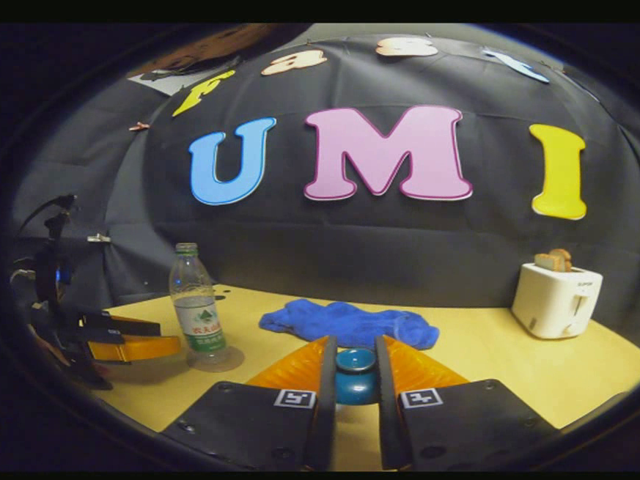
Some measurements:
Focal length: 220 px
What is the depth value of the spot at (x=385, y=314)?
43.7 centimetres
How far does the spot at (x=270, y=193) lie from the point of view of this shot?
57.4 centimetres
Let me know how far beyond the spot at (x=440, y=255) the spot at (x=312, y=251) sits along the viewing direction.
11.5 centimetres
Estimate the camera's range to the spot at (x=475, y=278).
43.1 centimetres
What's the camera's distance to the spot at (x=495, y=285)?
41.0 centimetres
If you stretched a string from the spot at (x=440, y=255) straight to the spot at (x=385, y=314), how long would it be?
19.9 centimetres
Let me know the depth of the spot at (x=490, y=209).
38.7 centimetres
